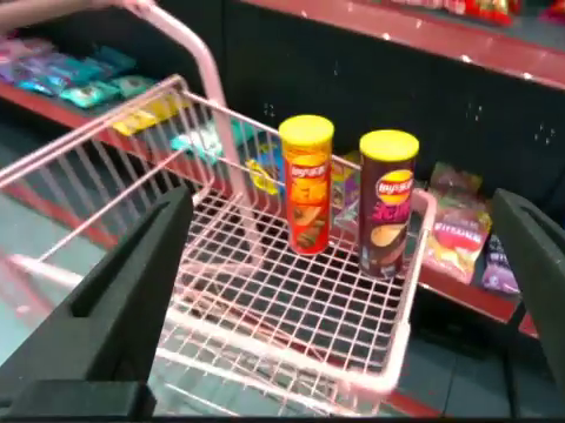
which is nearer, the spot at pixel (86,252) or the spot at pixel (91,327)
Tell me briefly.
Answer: The spot at pixel (91,327).
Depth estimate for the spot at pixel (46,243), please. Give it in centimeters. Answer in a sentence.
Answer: The depth is 145.3 centimeters.
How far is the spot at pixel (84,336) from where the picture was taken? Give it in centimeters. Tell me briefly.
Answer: Looks like 7.7 centimeters.
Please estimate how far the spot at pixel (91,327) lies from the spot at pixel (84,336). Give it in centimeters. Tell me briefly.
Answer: Estimated: 0.3 centimeters.
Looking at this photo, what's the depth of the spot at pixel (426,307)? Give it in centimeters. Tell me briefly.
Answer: Looks like 107.1 centimeters.
